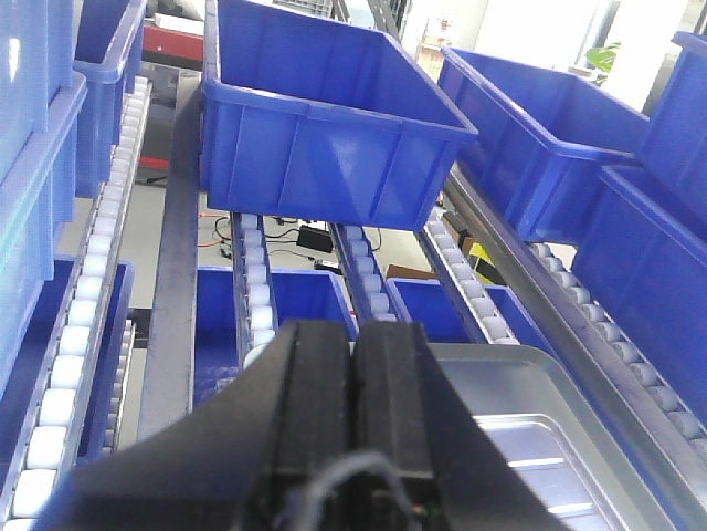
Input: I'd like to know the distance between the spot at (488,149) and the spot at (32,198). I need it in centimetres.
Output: about 74.1 centimetres
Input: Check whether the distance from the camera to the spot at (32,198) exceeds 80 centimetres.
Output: no
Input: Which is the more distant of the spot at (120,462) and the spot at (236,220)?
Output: the spot at (236,220)
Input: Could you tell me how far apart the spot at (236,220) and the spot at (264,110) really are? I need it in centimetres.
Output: about 15.9 centimetres
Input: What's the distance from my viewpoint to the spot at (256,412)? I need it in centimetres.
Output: about 8.2 centimetres
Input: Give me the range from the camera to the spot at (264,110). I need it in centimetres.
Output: about 65.5 centimetres
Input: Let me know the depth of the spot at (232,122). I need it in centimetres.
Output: about 65.6 centimetres
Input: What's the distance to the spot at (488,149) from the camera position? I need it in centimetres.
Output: about 93.5 centimetres
